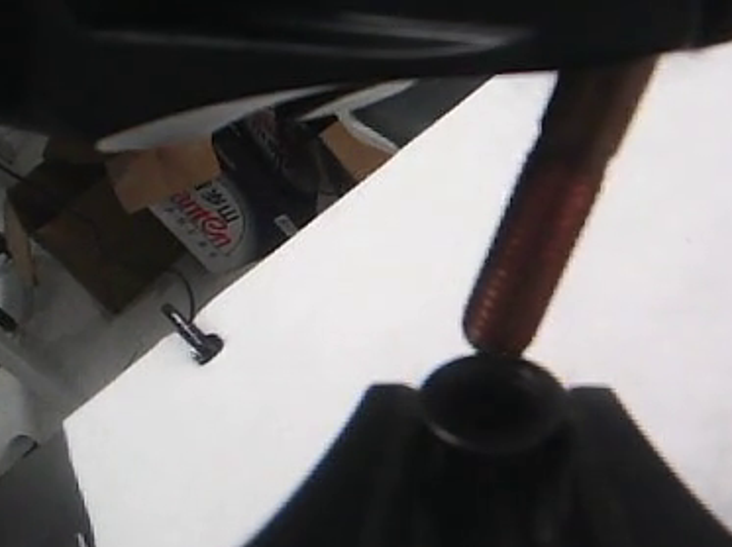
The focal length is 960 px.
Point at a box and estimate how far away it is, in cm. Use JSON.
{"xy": [65, 202], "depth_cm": 203.9}
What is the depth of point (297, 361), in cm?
62.2
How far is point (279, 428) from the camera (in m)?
0.585
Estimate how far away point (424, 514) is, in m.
0.110
